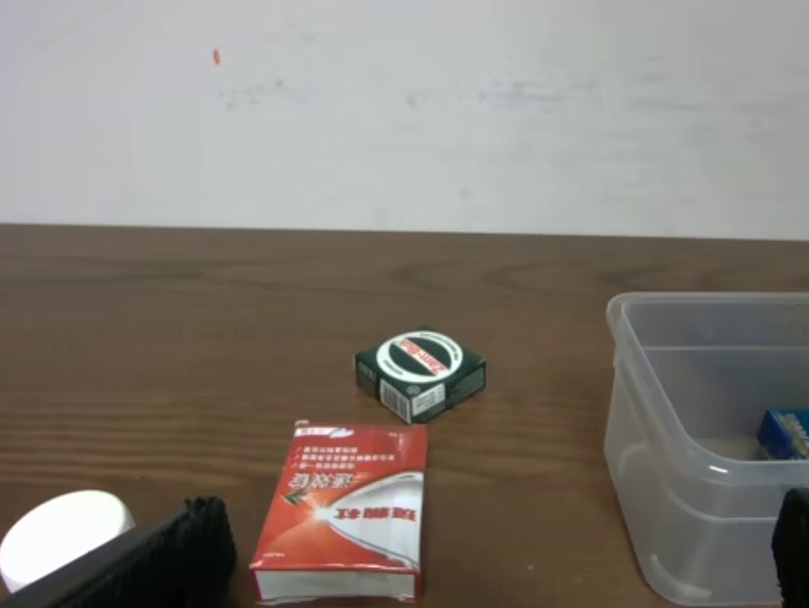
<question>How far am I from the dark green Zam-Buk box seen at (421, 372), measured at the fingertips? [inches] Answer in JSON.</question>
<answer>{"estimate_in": 10.7}</answer>
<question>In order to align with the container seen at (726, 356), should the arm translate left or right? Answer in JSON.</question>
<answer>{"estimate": "right"}</answer>
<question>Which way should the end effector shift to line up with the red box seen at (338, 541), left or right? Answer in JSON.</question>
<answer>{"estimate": "left"}</answer>
